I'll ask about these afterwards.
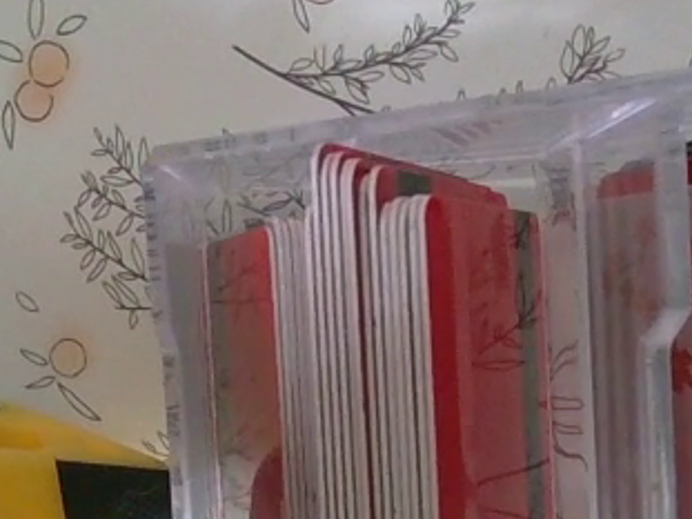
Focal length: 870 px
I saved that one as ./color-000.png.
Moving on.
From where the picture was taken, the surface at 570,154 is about 14.0 cm away.
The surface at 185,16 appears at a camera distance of 16.6 cm.
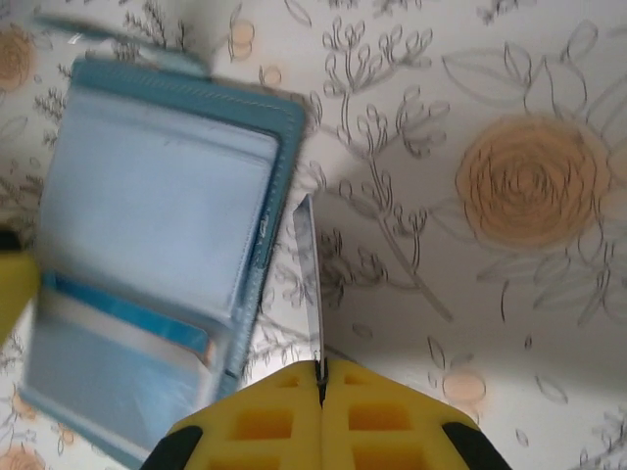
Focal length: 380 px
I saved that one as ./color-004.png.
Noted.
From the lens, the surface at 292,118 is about 13.2 cm away.
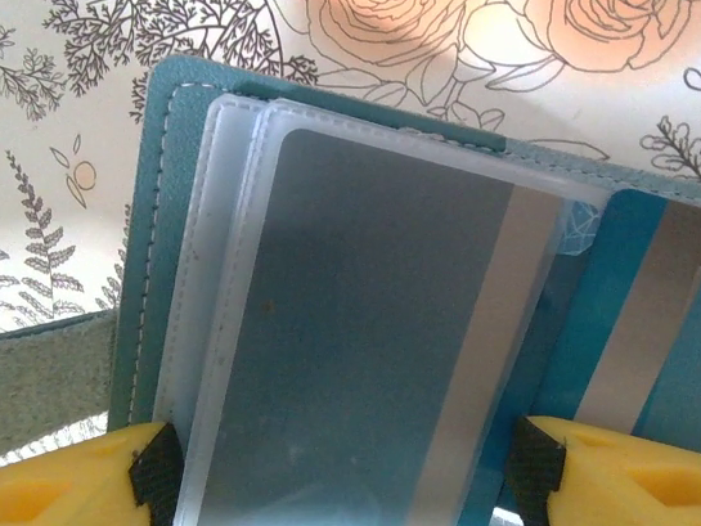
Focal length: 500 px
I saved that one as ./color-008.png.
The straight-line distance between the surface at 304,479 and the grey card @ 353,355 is 2.5 cm.
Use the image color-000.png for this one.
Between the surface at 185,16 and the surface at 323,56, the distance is 2.9 cm.
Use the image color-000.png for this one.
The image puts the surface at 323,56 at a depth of 15.7 cm.
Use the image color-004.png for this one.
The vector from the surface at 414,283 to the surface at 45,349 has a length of 15.5 cm.
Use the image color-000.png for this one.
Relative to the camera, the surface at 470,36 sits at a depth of 14.9 cm.
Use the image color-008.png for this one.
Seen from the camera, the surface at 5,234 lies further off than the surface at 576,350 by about 5.8 cm.
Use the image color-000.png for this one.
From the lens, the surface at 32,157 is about 17.6 cm away.
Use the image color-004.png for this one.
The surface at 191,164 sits 13.6 cm from the camera.
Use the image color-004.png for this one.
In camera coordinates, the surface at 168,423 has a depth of 14.4 cm.
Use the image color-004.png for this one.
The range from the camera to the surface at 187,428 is 6.2 cm.
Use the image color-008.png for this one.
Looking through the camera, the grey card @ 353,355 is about 8.2 cm away.
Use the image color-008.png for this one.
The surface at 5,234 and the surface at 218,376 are 9.7 cm apart.
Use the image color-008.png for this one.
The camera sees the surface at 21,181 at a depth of 13.5 cm.
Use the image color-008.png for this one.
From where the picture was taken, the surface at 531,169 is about 7.5 cm away.
